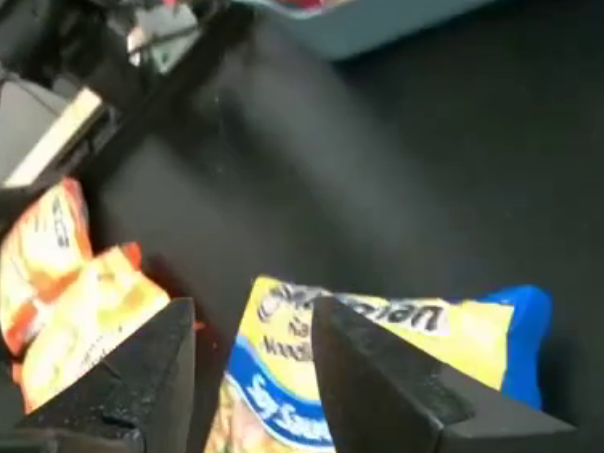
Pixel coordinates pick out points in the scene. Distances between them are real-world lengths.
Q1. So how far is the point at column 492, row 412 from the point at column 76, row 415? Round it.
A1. Estimated: 5 centimeters.

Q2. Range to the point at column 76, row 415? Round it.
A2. It's about 6 centimeters away.

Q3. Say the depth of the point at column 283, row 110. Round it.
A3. Somewhere near 34 centimeters.

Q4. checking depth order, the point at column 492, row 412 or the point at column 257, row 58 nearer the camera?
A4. Should be the point at column 492, row 412.

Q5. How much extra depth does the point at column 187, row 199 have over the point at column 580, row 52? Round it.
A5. That's about 12 centimeters.

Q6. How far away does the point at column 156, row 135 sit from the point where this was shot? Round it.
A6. Roughly 44 centimeters from the viewpoint.

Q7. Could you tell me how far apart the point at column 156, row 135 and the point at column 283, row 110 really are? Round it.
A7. About 14 centimeters.

